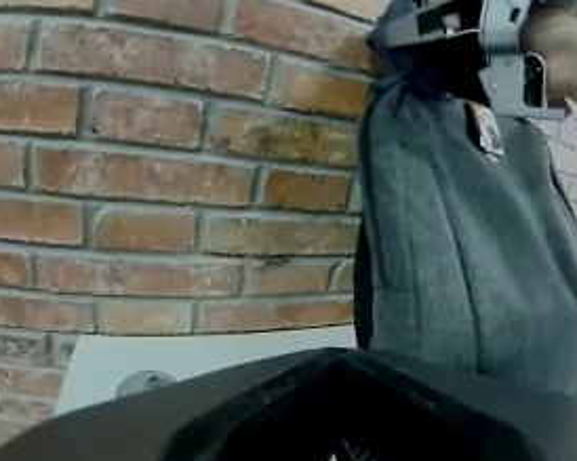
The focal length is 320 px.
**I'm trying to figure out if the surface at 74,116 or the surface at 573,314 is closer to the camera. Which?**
the surface at 573,314

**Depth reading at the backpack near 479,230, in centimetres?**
About 23.6 cm.

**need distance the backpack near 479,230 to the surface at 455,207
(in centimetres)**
About 2.8 cm apart.

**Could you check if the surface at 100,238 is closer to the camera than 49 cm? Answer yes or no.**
Yes.

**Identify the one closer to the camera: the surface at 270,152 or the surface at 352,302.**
The surface at 270,152 is nearer.

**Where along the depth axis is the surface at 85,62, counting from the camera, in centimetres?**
I'd say 25.8 cm.

